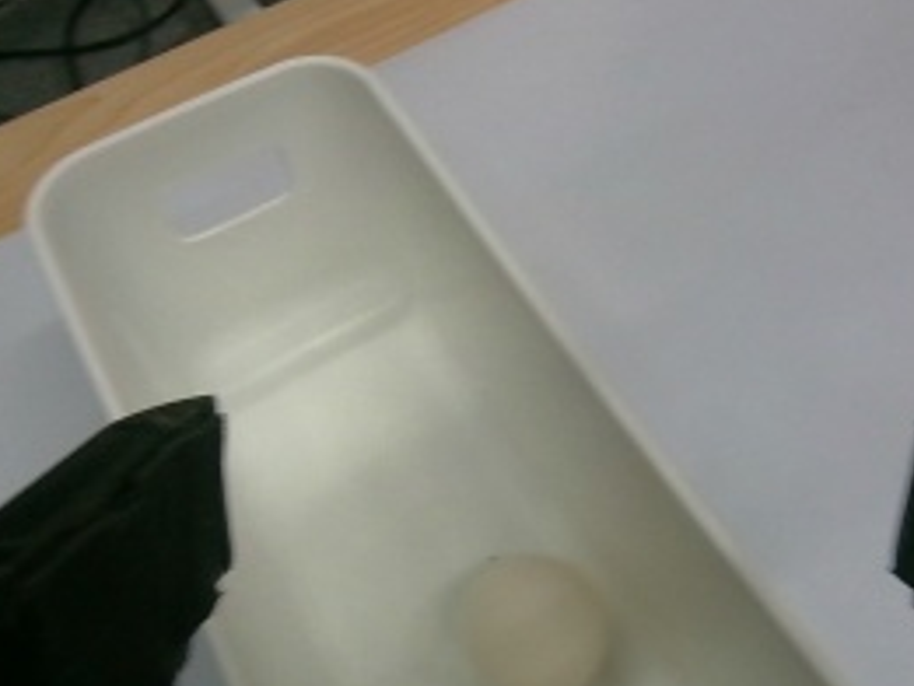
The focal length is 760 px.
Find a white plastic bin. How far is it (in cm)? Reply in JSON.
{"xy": [278, 264], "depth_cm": 26.4}
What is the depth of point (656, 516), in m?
0.17
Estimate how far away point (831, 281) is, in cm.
28.5
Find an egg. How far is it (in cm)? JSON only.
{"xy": [534, 624], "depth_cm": 23.0}
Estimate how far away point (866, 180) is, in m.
0.31
